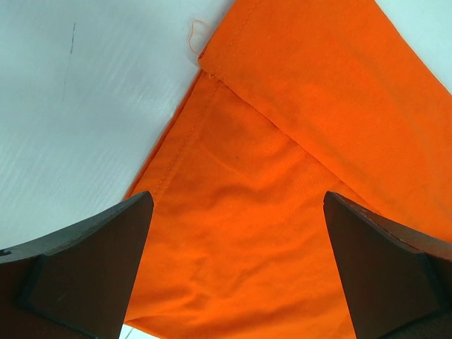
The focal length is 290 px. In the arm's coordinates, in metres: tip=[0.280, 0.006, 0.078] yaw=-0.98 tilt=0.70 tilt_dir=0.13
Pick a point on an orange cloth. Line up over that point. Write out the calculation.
Orange cloth: at (311, 100)
Where the gripper would land: (204, 165)
Error right in the picture ~ 0.084 m
Error up in the picture ~ 0.044 m
Picture right, in the arm's axes = (cos(yaw), sin(yaw)) = (cos(-0.98), sin(-0.98)) = (0.557, -0.830)
Picture up, in the arm's axes = (-sin(yaw), cos(yaw)) = (0.830, 0.557)
Move = error right * picture right + error up * picture up = 0.084 * (0.557, -0.830) + 0.044 * (0.830, 0.557) = (0.083, -0.045) m
Goal = tip + move = (0.280, 0.006) + (0.083, -0.045) = (0.363, -0.039) m
Distance to move = sqrt(0.083**2 + (-0.045)**2) = 0.094 m
Lined up to begin with (within 0.02 m)? 0.094 >= 0.02, so no
